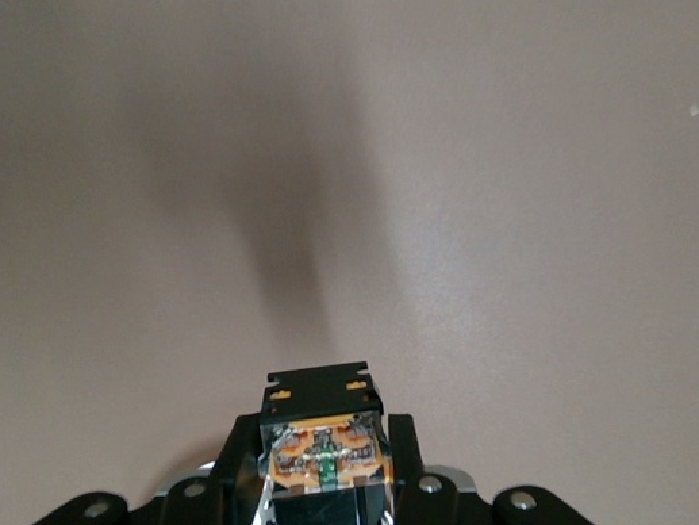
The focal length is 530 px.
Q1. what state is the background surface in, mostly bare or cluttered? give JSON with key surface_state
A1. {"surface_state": "mostly bare"}

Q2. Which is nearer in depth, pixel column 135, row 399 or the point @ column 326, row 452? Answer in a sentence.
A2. Of the point @ column 326, row 452 and pixel column 135, row 399, the one nearer the lens is the point @ column 326, row 452.

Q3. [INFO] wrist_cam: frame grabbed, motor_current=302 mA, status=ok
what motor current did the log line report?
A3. The log reported a motor current of 302 mA.

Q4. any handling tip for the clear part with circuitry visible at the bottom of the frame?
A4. Don't scratch or knock it.

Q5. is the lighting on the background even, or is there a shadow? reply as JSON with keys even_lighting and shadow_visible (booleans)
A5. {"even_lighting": false, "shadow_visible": true}

